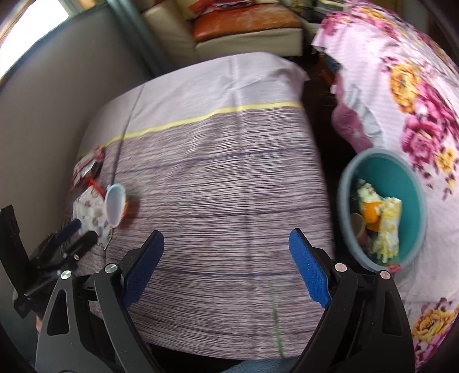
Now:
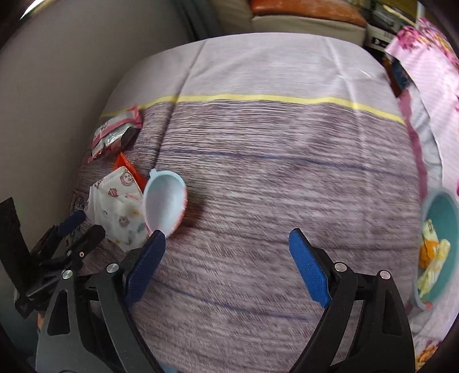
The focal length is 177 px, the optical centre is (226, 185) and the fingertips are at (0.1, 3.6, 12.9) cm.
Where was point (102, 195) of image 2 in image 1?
[81, 206]
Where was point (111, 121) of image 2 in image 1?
[83, 159]
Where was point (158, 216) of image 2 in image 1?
[114, 214]
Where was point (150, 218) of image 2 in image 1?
[110, 216]
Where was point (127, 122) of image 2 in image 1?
[94, 158]
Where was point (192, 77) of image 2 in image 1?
[133, 119]
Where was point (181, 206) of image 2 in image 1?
[123, 205]
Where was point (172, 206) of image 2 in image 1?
[119, 206]
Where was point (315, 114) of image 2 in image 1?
[205, 125]
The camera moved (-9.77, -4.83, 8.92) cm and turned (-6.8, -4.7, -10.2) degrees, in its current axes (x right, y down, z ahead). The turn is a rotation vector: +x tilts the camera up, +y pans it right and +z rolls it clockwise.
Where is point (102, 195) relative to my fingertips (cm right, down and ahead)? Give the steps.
Same point in image 1: (81, 206)
Lens distortion: too large to triangulate
Depth ≈ 16.9 cm
Right of the camera ≈ -14.4 cm
Down from the camera ≈ 1.2 cm
Offset = (right, down, depth) − fingertips = (-14.4, 1.2, 16.9) − (0.1, 3.6, 12.9) = (-14.5, -2.4, 4.0) cm
If I closed now, would that point be between the fingertips? no
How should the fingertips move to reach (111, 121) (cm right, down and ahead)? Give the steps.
Same point in image 1: (83, 159)
Lens distortion: too large to triangulate
Depth ≈ 22.9 cm
Right of the camera ≈ -18.8 cm
Down from the camera ≈ -10.3 cm
Offset = (right, down, depth) − fingertips = (-18.8, -10.3, 22.9) − (0.1, 3.6, 12.9) = (-18.9, -13.9, 10.0) cm
If I closed now, would that point be between the fingertips? no
